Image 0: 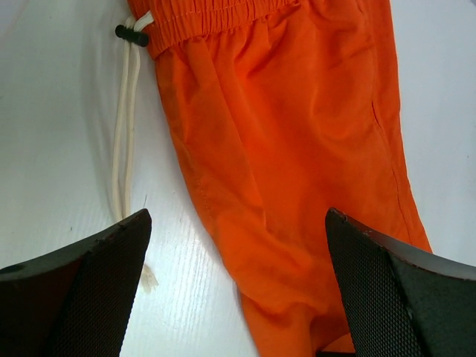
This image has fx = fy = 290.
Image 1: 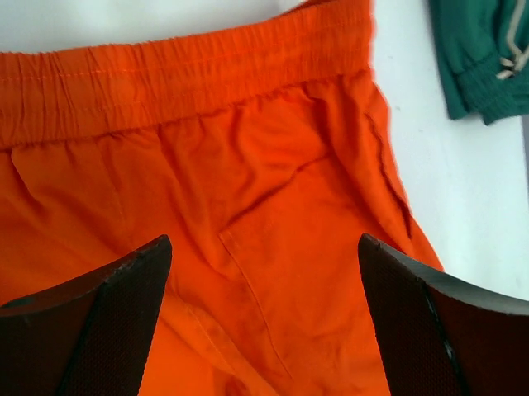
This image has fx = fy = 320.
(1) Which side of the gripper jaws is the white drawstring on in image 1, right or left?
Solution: Right.
